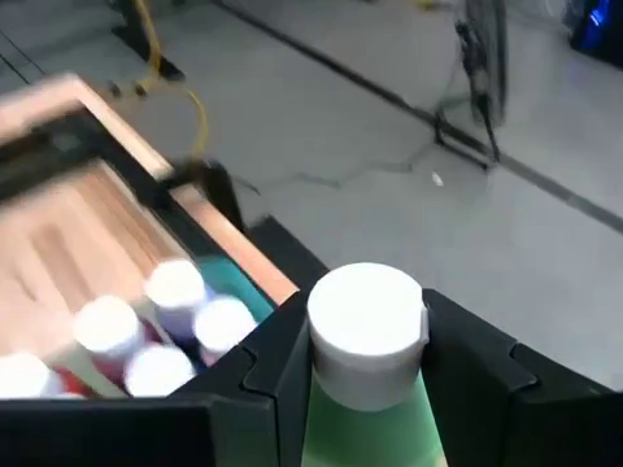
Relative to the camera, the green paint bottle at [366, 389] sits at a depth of 0.089 metres.
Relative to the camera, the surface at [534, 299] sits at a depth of 1.236 metres.
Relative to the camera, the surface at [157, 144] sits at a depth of 1.817 metres.
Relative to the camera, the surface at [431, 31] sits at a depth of 2.347 metres.
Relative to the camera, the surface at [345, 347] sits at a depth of 0.083 metres.
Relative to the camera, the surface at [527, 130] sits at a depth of 1.752 metres.
